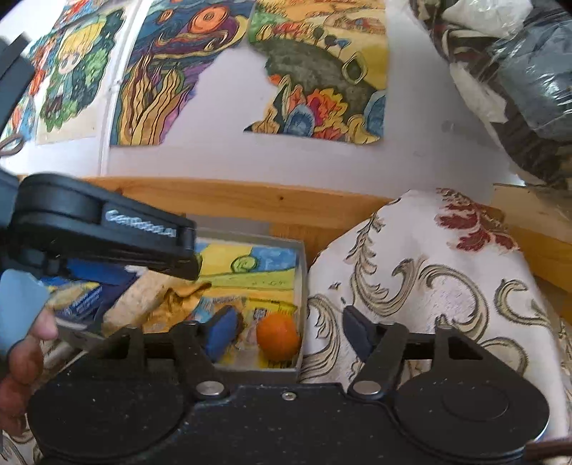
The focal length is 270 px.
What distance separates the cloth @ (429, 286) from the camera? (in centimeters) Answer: 17.9 cm
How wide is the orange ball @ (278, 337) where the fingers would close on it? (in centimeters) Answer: 3.1 cm
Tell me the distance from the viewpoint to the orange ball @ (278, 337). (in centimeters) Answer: 18.4 cm
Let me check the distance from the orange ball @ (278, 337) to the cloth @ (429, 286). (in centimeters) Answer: 11.8 cm
